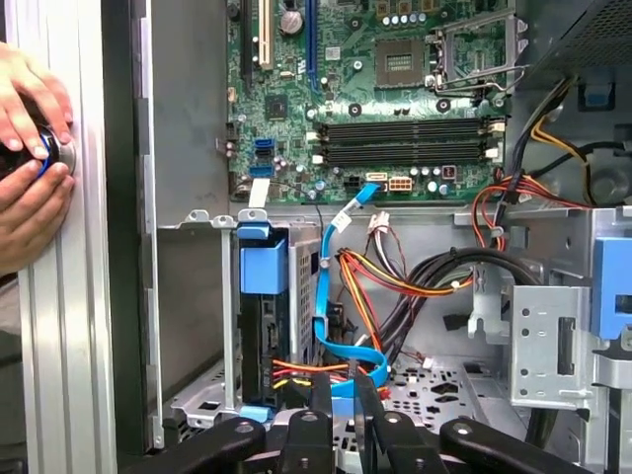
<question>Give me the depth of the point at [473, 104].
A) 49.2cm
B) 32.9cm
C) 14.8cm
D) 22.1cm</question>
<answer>B)</answer>
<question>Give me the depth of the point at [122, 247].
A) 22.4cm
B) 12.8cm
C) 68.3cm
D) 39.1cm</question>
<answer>A)</answer>
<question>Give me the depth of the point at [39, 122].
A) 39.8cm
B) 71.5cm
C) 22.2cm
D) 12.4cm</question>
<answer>A)</answer>
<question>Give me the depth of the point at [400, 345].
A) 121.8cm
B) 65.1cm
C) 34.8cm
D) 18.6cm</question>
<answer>C)</answer>
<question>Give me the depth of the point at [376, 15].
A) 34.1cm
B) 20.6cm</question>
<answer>A)</answer>
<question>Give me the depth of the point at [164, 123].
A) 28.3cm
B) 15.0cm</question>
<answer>A)</answer>
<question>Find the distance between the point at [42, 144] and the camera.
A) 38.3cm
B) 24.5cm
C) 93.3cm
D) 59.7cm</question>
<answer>A)</answer>
